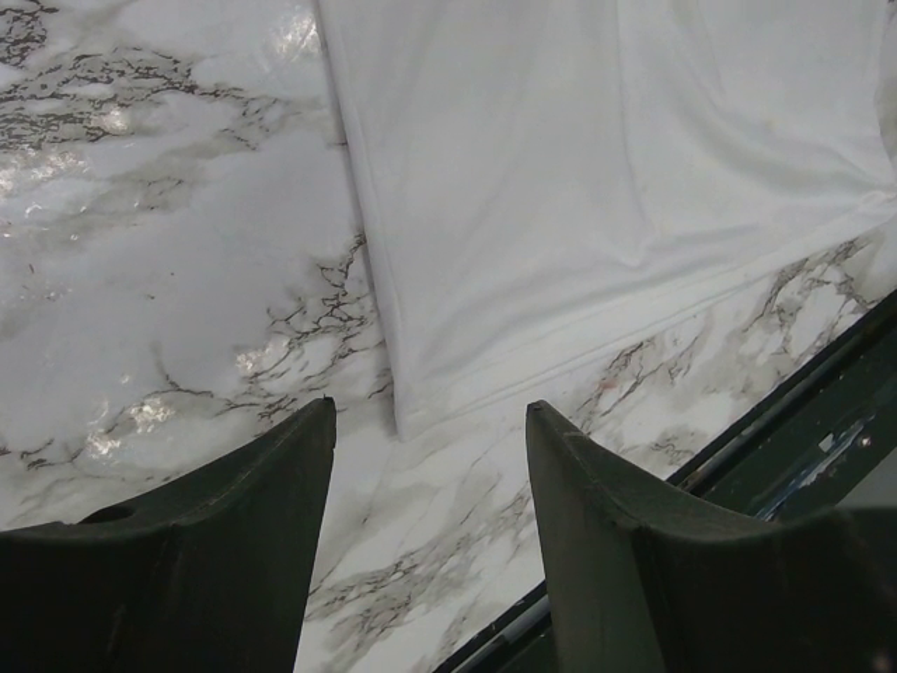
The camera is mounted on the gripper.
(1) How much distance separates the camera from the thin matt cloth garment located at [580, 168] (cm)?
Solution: around 24.1cm
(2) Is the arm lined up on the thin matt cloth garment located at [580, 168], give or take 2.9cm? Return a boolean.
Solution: false
